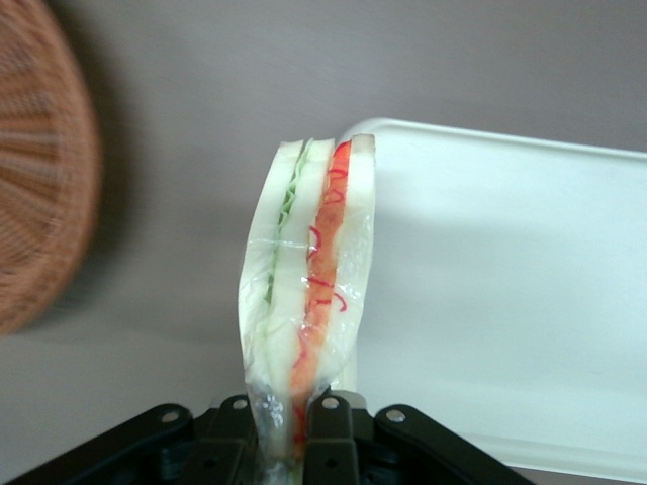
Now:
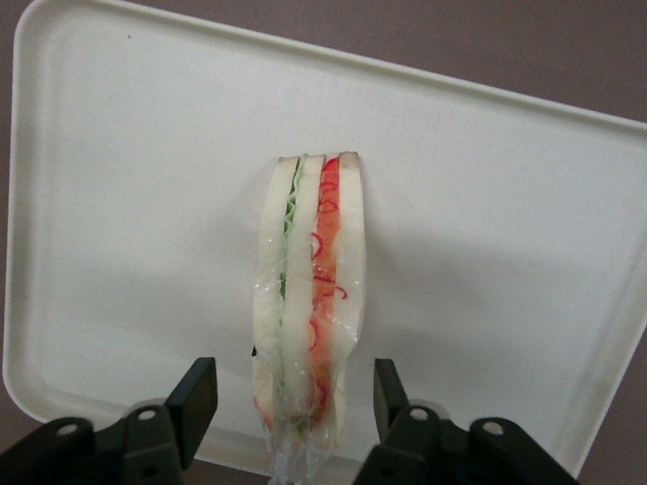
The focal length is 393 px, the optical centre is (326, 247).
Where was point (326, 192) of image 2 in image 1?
moved
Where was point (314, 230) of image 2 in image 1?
moved
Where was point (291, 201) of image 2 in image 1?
moved
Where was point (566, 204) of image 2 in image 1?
out of view
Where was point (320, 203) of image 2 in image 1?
moved
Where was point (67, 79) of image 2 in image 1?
hidden
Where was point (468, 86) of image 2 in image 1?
out of view
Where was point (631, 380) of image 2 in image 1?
out of view
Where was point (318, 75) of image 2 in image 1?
[564, 159]
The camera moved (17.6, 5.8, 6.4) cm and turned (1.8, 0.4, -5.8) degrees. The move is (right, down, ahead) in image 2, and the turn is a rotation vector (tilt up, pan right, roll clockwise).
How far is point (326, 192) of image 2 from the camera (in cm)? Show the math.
In image 1: it moved, so can't triangulate
Depth by eye ~ 19.4 cm
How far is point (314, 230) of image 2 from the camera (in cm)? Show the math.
In image 1: it moved, so can't triangulate
Depth by eye ~ 18.0 cm
